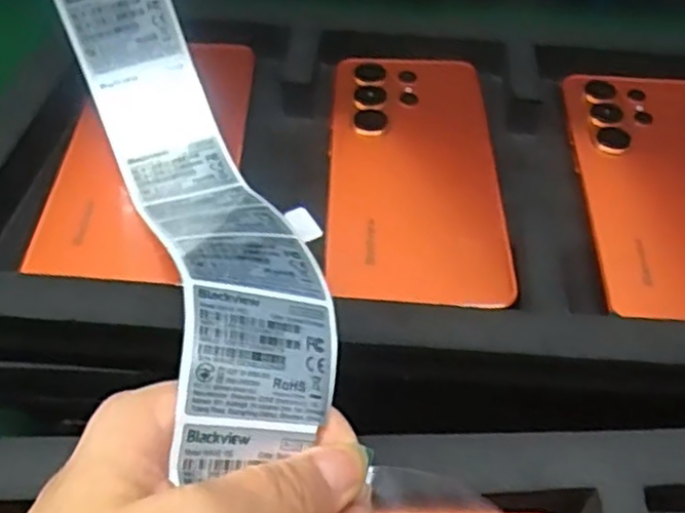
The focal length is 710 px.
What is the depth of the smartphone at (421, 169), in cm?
32.6
